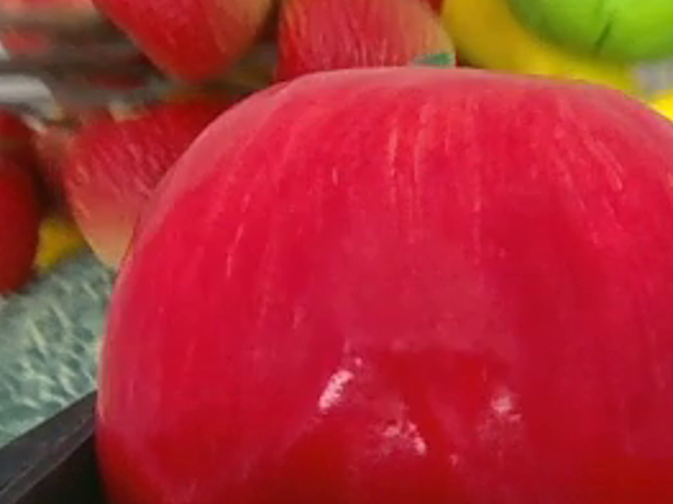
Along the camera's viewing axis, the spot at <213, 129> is 12.1 cm out.
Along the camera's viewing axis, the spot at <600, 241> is 10.2 cm out.
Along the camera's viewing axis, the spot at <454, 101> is 11.2 cm out.
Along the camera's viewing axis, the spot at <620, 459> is 9.7 cm out.
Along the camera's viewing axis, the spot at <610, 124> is 11.2 cm out.
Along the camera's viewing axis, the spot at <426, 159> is 10.6 cm out.
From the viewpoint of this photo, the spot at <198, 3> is 21.9 cm away.
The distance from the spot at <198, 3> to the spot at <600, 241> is 13.6 cm.
